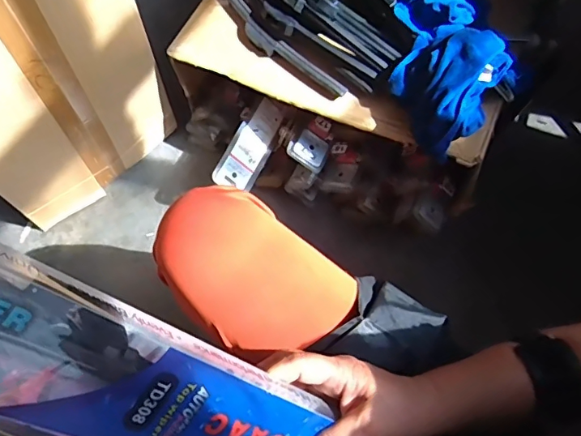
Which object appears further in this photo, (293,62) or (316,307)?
(293,62)

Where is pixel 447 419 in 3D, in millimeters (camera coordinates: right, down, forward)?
(108, 138, 344)

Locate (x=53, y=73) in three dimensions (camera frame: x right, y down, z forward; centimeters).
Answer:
(-32.8, -20.0, 65.6)

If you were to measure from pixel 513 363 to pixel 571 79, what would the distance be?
2.309 ft

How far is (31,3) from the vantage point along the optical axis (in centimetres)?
56.3

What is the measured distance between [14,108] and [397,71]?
1.777 feet

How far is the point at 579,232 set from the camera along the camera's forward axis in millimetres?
1179

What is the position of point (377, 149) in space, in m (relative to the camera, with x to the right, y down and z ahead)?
(0.151, -0.121, 0.841)

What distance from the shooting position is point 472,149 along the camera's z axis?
2.243 feet

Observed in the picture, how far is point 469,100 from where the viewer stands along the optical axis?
0.648m

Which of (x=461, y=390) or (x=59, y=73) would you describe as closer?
(x=461, y=390)

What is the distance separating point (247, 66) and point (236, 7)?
0.378 feet

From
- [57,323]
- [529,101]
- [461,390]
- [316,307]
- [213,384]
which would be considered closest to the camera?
[57,323]

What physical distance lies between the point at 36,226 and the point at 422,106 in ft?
2.325

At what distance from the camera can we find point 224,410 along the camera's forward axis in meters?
0.289

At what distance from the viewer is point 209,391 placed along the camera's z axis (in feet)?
0.915

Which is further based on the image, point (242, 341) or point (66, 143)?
point (66, 143)

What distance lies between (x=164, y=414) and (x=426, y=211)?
2.124ft

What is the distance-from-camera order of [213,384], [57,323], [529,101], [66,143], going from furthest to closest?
[529,101]
[66,143]
[213,384]
[57,323]

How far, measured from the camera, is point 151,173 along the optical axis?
37.93 inches

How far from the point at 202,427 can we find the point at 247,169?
58.3cm

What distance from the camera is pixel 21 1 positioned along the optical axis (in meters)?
0.552

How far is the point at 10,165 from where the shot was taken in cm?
72.9
